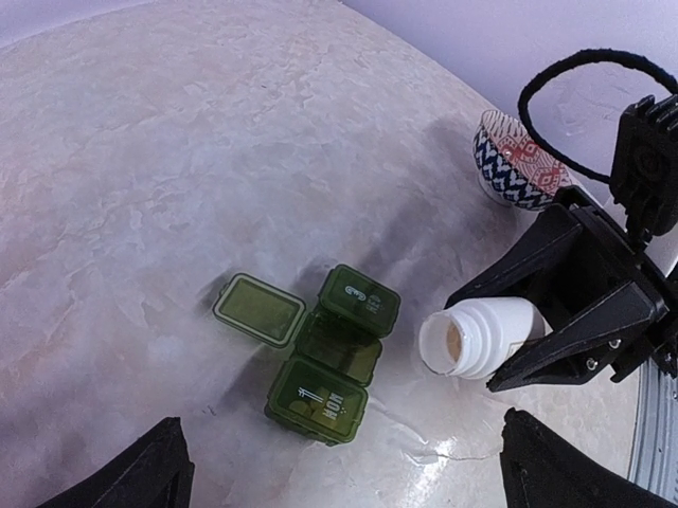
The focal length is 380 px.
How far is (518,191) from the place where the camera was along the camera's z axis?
293 mm

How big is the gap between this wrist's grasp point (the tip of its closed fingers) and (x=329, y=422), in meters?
0.059

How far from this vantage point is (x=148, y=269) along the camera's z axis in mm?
182

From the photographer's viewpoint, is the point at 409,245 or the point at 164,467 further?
the point at 409,245

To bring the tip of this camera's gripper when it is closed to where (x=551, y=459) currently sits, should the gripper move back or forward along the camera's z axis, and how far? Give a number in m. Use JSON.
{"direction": "back", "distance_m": 0.028}

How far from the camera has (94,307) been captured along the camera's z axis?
0.522ft

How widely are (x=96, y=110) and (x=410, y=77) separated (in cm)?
36.8

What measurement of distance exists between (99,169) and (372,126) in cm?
23.7

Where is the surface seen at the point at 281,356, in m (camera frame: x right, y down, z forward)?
(-0.030, 0.052, 0.184)

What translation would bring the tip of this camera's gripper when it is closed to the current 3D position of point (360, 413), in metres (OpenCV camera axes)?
(0.008, 0.019, 0.061)

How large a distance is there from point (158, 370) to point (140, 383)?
0.011 m

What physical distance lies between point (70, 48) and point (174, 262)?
274 mm

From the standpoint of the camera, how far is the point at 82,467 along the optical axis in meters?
0.117

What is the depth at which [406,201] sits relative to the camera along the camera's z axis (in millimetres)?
289

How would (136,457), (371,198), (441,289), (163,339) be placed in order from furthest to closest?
(371,198) → (441,289) → (163,339) → (136,457)

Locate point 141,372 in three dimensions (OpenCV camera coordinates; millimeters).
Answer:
(-93, 55, 153)

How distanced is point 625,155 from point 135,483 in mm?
186

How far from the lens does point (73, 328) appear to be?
0.149m

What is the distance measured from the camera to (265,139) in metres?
0.271

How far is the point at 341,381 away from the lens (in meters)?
0.163

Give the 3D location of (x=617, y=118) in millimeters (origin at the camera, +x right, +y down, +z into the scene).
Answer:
(446, -220, 460)

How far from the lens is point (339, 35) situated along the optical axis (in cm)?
44.7

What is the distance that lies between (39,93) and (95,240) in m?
0.169

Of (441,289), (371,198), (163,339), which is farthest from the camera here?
(371,198)

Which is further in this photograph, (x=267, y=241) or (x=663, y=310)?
(x=267, y=241)

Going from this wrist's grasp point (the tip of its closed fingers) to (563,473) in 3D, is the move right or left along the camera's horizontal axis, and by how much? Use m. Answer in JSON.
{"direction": "right", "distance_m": 0.046}

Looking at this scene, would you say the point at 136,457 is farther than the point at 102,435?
No
